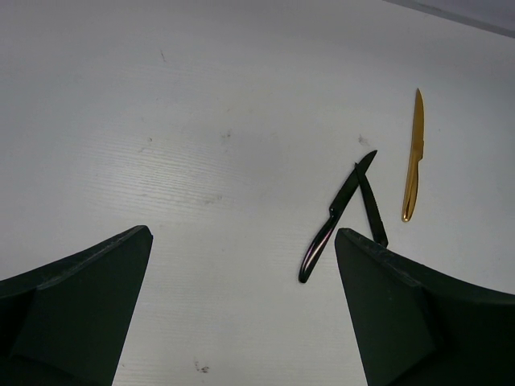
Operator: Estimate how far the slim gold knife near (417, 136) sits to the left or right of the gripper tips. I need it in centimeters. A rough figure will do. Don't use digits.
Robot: right: twenty-five centimetres
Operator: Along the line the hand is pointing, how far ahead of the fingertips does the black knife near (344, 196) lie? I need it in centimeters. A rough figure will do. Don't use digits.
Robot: eighteen centimetres
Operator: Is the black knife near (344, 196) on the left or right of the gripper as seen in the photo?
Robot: right
